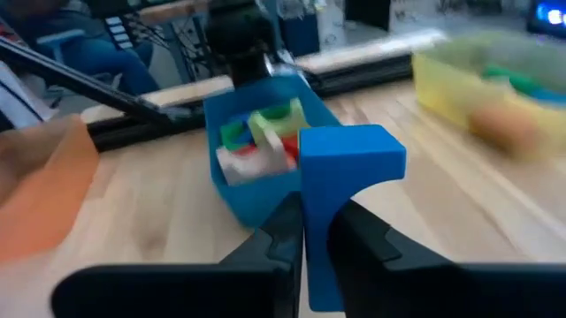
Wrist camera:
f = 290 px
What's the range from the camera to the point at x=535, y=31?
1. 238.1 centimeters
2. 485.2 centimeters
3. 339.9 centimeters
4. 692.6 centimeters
1.
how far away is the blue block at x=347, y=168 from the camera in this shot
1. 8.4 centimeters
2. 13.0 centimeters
1.
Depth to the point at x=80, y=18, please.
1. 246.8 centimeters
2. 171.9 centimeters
2.
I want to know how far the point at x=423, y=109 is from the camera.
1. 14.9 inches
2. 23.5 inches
1.
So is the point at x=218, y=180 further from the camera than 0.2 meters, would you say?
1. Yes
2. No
1.
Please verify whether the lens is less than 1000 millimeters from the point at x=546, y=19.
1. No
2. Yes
1.
